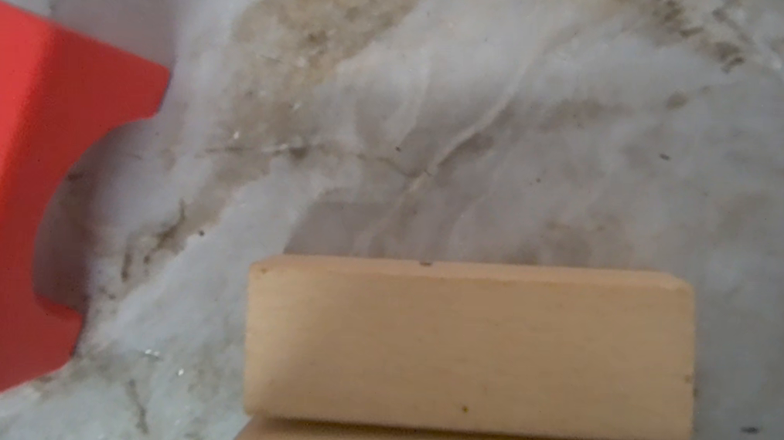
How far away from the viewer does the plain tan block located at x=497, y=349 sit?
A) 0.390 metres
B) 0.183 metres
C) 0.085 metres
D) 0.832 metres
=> C) 0.085 metres
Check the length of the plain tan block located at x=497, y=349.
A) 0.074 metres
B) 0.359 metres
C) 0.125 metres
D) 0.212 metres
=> A) 0.074 metres
